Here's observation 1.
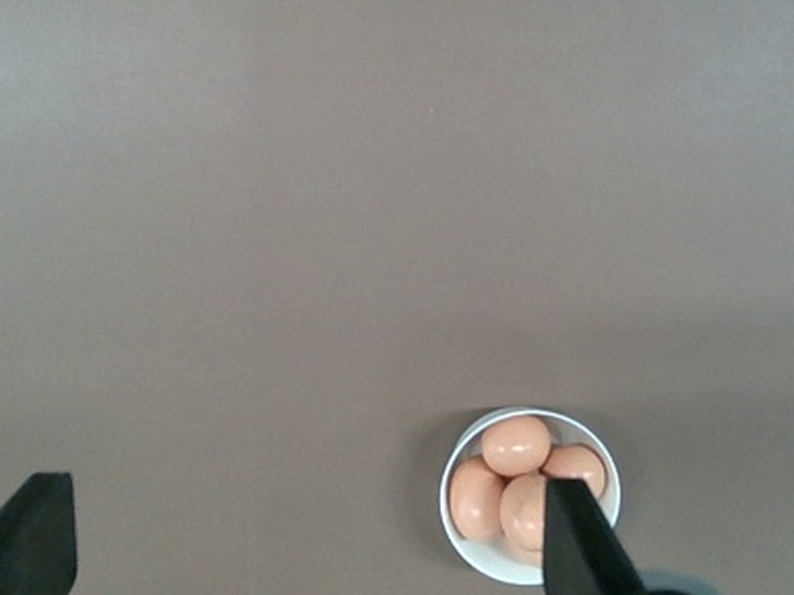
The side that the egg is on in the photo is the right.
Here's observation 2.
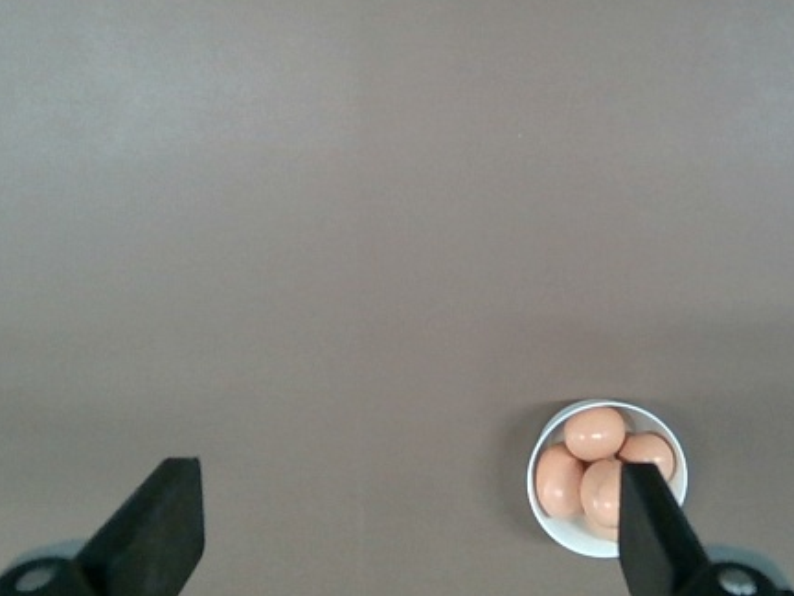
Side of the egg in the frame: right.
